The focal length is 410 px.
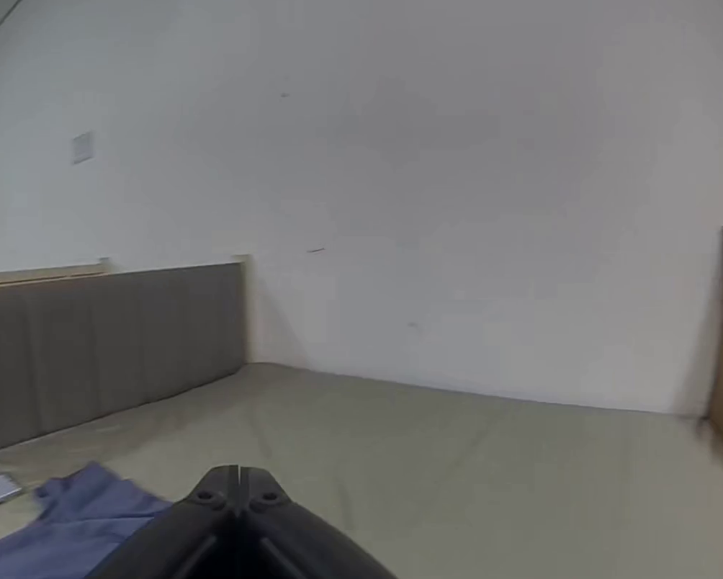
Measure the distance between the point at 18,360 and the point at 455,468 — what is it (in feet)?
3.027

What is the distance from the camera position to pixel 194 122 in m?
1.486

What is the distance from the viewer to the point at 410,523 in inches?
22.40

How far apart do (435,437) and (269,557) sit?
0.871m

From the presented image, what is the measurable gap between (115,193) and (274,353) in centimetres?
115.6

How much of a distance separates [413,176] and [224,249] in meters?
0.756

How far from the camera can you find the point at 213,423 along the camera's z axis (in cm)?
88.3

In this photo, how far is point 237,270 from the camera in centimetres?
135.7

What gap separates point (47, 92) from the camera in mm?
1915

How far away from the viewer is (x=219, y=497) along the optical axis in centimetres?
8.3

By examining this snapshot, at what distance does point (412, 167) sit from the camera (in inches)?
47.71

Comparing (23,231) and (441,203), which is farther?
(23,231)

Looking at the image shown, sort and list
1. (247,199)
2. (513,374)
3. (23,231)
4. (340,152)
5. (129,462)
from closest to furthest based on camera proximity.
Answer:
1. (129,462)
2. (513,374)
3. (340,152)
4. (247,199)
5. (23,231)

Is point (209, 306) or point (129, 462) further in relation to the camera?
point (209, 306)

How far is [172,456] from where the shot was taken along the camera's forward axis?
2.304ft

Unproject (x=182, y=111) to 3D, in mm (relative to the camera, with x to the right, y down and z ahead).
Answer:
(-707, -762, 1502)

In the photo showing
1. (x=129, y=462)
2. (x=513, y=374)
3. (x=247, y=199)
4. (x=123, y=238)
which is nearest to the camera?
(x=129, y=462)

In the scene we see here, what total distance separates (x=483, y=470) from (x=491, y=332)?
0.506 m

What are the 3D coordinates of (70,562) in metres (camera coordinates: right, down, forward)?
(-0.347, 0.366, 0.356)

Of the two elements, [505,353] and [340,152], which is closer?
[505,353]

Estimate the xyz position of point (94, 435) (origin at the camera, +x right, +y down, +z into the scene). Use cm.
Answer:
(-57.1, 33.2, 73.0)

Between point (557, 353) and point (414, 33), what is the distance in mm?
1022

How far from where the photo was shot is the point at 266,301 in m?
1.443
